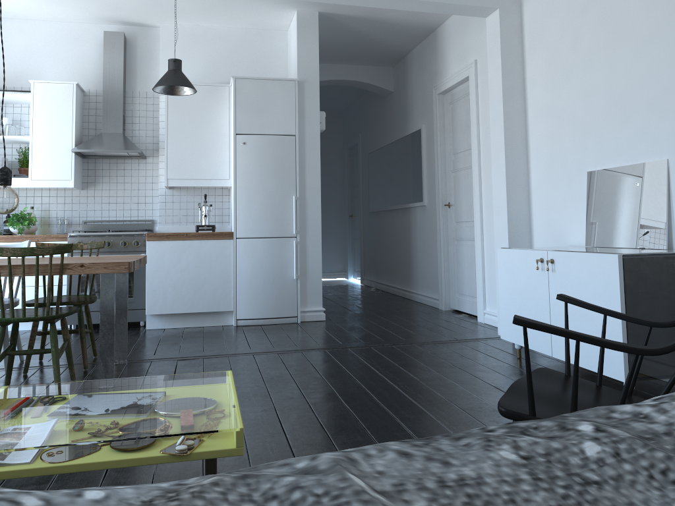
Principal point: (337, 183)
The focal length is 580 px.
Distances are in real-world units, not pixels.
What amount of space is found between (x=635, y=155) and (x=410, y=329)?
95.0 inches

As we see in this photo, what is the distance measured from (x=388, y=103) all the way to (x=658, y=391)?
566cm

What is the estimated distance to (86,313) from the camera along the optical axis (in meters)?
4.06

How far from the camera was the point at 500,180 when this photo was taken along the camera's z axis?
4678 mm

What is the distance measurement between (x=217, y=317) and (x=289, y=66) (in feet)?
9.02

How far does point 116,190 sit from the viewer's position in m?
6.06

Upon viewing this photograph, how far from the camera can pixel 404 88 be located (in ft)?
24.7

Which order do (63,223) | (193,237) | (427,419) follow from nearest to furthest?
(427,419) < (193,237) < (63,223)

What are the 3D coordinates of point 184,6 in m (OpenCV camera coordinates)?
(-1.51, -1.75, 5.74)

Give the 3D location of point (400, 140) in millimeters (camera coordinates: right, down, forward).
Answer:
(825, -575, 7606)

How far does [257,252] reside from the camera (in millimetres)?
5485

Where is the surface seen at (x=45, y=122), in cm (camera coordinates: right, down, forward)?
(-282, -60, 561)

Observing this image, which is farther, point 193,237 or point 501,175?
point 193,237

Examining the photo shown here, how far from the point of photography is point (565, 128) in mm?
4167

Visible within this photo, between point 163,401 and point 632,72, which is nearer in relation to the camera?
point 632,72

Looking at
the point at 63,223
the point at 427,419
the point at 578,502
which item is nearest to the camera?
the point at 578,502

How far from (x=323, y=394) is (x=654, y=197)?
2.16 metres

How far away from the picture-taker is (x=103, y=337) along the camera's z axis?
3.30 meters

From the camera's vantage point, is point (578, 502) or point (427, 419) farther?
point (427, 419)

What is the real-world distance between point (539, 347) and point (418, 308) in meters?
2.94

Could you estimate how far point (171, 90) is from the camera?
17.5ft

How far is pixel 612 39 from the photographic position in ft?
12.1

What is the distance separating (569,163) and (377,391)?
215 cm
